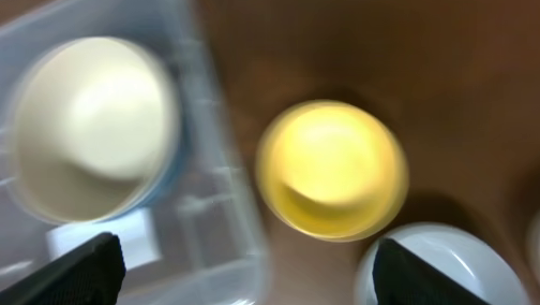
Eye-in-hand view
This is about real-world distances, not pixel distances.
Going straight from the spot at pixel (265, 273) to the spot at pixel (366, 244) covers 4.0 inches.
Going straight from the spot at pixel (121, 263) to the spot at pixel (516, 175) covers 13.9 inches.
Going straight from the spot at pixel (45, 177) to the spot at pixel (62, 274) covers 12.0 inches.
The spot at pixel (366, 244) sits 13.4 inches from the camera.
The image puts the spot at pixel (62, 274) at a depth of 2.6 inches.
Between the spot at pixel (121, 263) and the spot at pixel (45, 177), the object deeper in the scene is the spot at pixel (45, 177).
